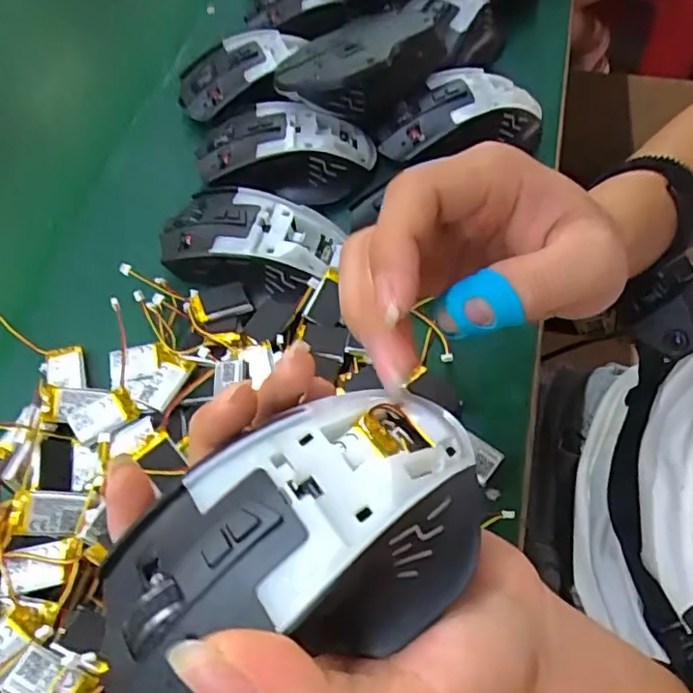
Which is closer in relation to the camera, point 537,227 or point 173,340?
point 537,227

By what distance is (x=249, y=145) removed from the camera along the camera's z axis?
384mm

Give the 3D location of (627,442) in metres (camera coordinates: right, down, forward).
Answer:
(0.190, 0.065, 0.408)

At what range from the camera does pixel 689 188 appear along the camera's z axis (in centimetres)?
30.4

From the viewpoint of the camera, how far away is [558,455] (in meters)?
0.443

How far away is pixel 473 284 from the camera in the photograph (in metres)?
0.200

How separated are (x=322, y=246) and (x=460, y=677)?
0.269 meters

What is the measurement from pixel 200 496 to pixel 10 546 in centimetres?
16.6

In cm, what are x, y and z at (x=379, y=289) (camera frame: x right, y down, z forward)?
(1.0, -1.7, 18.3)

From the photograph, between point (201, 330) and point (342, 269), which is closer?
point (342, 269)

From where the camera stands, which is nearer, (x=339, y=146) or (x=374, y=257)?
(x=374, y=257)

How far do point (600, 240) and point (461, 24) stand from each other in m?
0.306

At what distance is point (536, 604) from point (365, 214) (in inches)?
9.98

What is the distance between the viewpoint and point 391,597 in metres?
0.162

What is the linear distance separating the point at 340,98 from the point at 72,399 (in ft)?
0.794

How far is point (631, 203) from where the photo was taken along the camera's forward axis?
0.283 m

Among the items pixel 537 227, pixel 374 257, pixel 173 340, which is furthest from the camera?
pixel 173 340

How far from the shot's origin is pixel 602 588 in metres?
0.370

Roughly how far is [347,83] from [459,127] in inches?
2.97

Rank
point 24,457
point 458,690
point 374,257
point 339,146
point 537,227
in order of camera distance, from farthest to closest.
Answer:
point 339,146, point 24,457, point 537,227, point 374,257, point 458,690

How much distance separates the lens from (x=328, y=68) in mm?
384

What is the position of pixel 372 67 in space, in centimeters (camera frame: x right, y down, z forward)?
(1.6, -17.0, 36.7)

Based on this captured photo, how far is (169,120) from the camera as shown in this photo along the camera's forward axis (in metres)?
0.457
